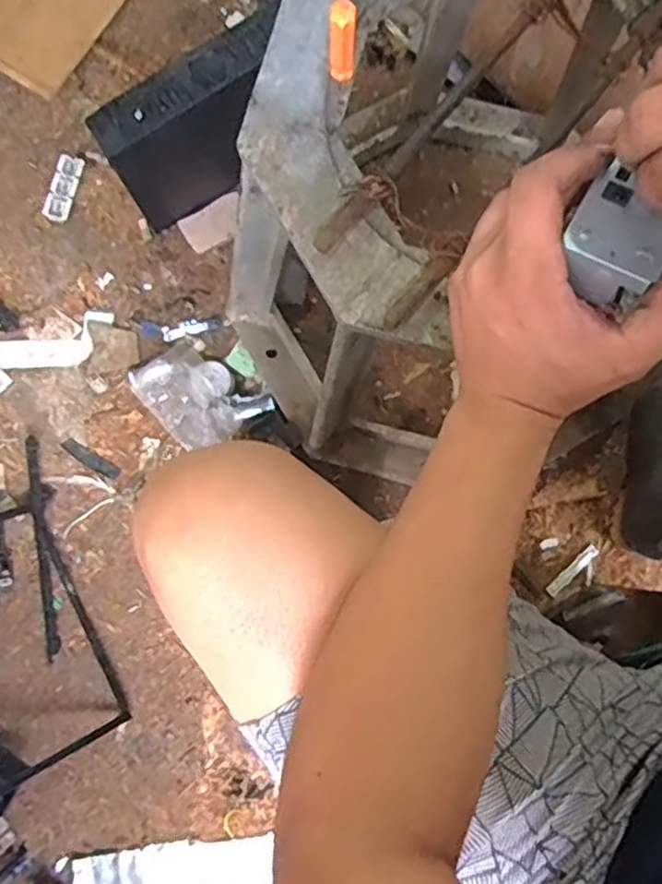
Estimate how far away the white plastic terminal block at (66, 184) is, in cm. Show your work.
Edges: (74, 156), (52, 222)
True size ~ 9.1 cm
Apparent size = sqrt((74 - 52)**2 + (222 - 156)**2) = 70 px
Focal length ~ 690 px
Distance = focal length * true size / apparent size = 690 * 9.1 / 70 = 89.7 cm
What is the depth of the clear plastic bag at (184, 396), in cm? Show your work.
Edges: (166, 351), (218, 443)
True size ~ 13.0 cm
Apparent size = sqrt((218 - 166)**2 + (443 - 351)**2) = 106 px
Distance = focal length * true size / apparent size = 690 * 13.0 / 106 = 84.6 cm
